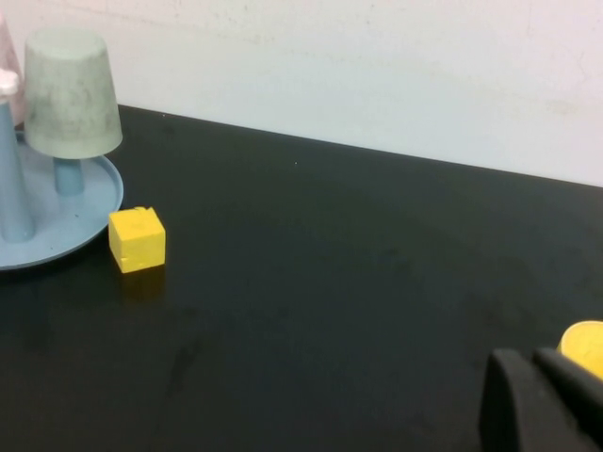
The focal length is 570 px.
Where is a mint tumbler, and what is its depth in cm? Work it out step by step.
Position in the image: (71, 92)
Edges: (73, 27), (73, 158)
Size in pixels = 158 - 27 = 131 px
True size: about 8.3 cm
Distance from the camera = focal length * true size / size in pixels = 570 * 8.3 / 131 = 36.1 cm
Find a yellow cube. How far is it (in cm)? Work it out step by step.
Position in the image: (137, 240)
Edges: (131, 209), (143, 269)
Size in pixels = sqrt((143 - 131)^2 + (269 - 209)^2) = 61 px
True size: about 4.1 cm
Distance from the camera = focal length * true size / size in pixels = 570 * 4.1 / 61 = 38.3 cm
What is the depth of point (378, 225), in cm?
46.4
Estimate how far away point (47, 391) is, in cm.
30.1
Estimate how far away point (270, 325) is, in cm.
36.3
